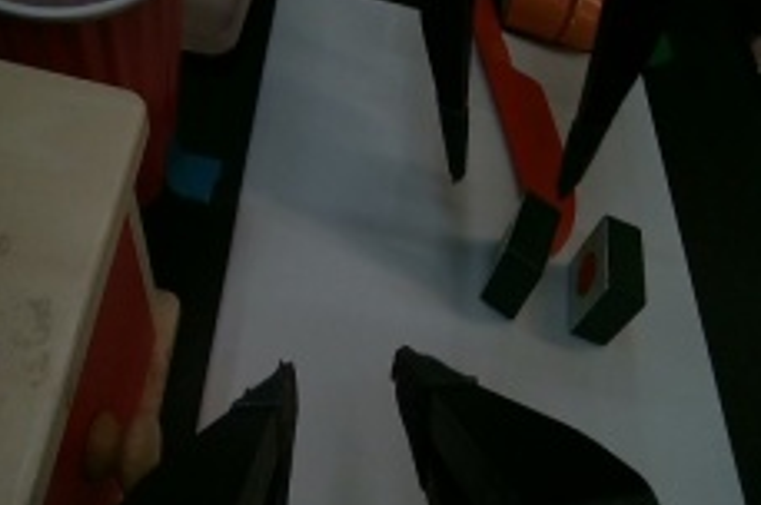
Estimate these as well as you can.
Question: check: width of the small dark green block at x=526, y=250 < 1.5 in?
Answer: yes

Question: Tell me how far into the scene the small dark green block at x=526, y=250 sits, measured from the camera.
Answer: 9.2 in, roughly.

